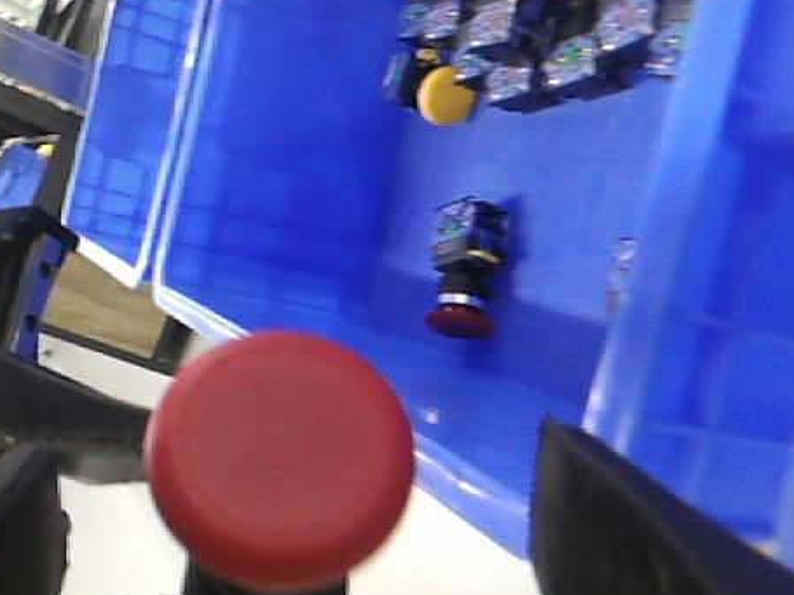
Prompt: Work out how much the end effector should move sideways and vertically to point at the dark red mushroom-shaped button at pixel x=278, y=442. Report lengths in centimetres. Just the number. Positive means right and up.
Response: -0.3, +0.7

